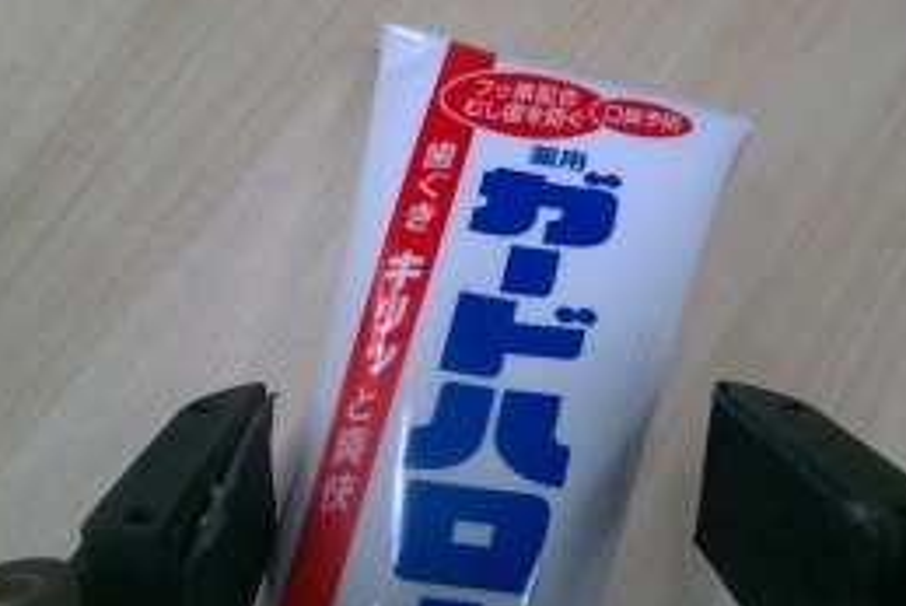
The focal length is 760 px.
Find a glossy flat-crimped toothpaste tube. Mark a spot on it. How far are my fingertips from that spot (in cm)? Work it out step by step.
Where the fingertips would meet: at (481, 439), depth: about 11.4 cm
Glossy flat-crimped toothpaste tube: at (543, 183), depth: about 11.2 cm
Ahead = object depth - fingertip depth = 11.2 - 11.4 = -0.2 cm
Right of the fingertips: about 0.9 cm
Down from the fingertips: about -3.8 cm
Total distance = sqrt(ahead^2 + right^2 + down^2) = sqrt((-0.2)^2 + 0.9^2 + (-3.8)^2) = 3.9 cm
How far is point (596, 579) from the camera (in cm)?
9.6
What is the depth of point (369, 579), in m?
0.090
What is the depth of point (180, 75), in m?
0.132
